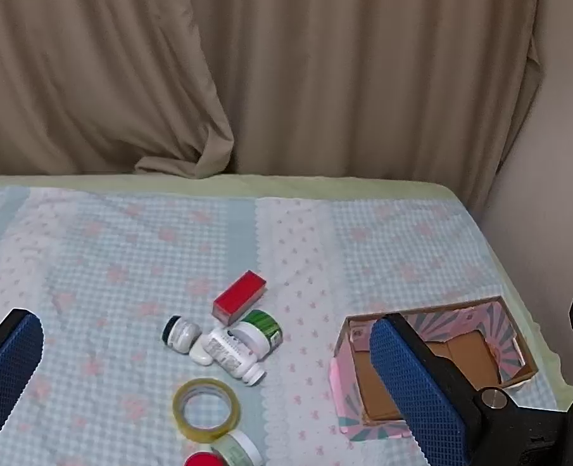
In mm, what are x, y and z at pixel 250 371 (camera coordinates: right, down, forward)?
(-49, 213, 573)

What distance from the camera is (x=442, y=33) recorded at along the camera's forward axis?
0.862 metres

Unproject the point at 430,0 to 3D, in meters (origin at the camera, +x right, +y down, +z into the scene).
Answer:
(0.382, -0.548, 0.793)

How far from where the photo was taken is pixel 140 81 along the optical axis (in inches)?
32.63

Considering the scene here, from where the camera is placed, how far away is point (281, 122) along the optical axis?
38.53 inches

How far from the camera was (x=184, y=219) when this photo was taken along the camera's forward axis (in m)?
0.844

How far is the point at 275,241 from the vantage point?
82.5 centimetres

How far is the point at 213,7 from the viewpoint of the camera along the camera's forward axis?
30.19 inches

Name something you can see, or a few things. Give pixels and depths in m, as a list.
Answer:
- bed (94, 259): 0.720 m

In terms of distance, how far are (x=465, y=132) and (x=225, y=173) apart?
0.688 metres

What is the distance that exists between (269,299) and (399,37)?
69.1 cm

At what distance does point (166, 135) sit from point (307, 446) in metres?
0.780

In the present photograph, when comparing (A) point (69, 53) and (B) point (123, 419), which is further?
(A) point (69, 53)

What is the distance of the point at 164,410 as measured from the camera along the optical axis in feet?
1.711

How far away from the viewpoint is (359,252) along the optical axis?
0.825m

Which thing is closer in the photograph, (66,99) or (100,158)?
(66,99)

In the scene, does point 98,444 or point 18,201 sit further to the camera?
point 18,201

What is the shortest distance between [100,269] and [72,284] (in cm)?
6.6
